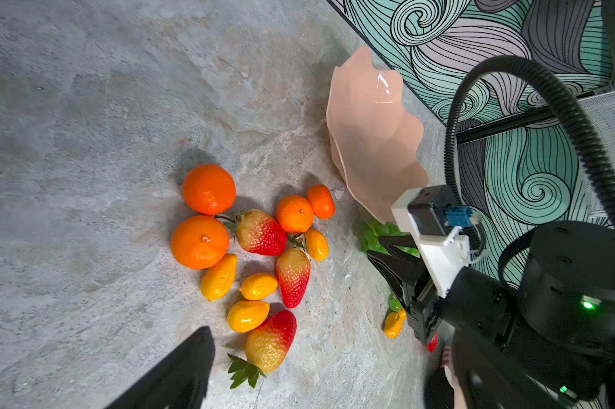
To line up with the pink fruit bowl seen at 374,133, should the gripper slide right or left? -> right
Look at the pink fruit bowl seen at 374,133. Is the red strawberry seen at 293,263 closer to the camera than that, or farther? -> closer
What direction should the gripper shift laterally to get farther from the red strawberry seen at 293,263? -> right
